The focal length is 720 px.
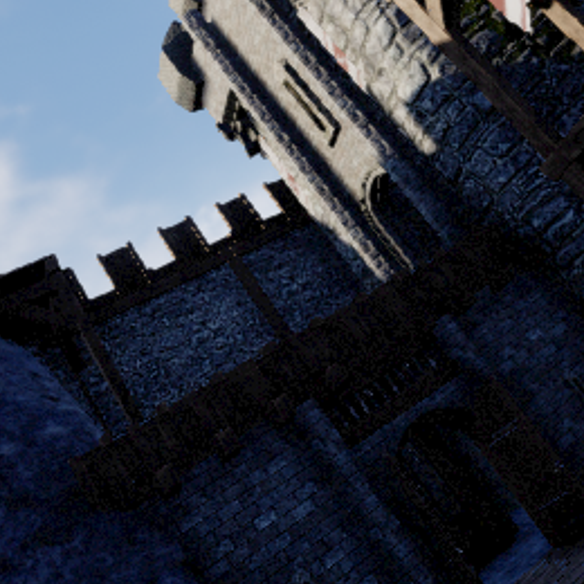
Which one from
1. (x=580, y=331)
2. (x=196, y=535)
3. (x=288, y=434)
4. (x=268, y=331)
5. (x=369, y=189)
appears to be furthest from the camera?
(x=268, y=331)

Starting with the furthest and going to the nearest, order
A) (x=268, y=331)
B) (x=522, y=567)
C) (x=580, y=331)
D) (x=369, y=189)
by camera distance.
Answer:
(x=268, y=331), (x=369, y=189), (x=580, y=331), (x=522, y=567)

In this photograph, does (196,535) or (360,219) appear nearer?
(196,535)

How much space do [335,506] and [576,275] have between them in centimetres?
642

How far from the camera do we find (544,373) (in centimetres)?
1309

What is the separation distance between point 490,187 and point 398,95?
9.58ft

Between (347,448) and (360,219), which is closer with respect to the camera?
(347,448)

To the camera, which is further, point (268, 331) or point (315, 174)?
point (268, 331)

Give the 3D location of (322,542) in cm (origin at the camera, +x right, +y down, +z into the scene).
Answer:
(42, 355, 1090)

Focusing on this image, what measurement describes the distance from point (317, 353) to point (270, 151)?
981 centimetres

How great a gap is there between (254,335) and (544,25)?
422 inches

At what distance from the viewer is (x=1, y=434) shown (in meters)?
10.8

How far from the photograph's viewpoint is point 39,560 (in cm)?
938

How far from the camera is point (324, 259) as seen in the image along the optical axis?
2159 cm

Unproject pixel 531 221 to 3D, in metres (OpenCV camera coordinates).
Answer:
(4.64, -1.45, 14.04)

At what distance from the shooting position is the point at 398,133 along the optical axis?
1595cm

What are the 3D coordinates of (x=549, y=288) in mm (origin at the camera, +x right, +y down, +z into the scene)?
(4915, -143, 14004)

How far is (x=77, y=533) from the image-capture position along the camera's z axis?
9874 millimetres

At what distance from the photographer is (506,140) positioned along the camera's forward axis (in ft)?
45.7

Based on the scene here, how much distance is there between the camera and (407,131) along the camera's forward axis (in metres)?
15.8

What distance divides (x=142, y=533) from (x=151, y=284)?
11.5 meters

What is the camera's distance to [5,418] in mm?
11108

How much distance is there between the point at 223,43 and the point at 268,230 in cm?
567
